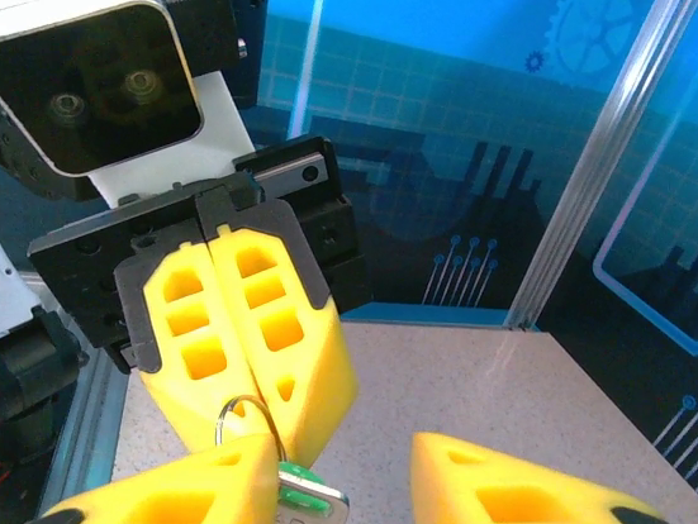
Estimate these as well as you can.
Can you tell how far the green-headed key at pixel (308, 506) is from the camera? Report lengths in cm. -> 10.3 cm
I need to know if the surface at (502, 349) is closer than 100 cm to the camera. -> yes
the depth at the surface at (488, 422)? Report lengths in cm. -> 66.1 cm
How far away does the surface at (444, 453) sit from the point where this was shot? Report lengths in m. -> 0.079 m
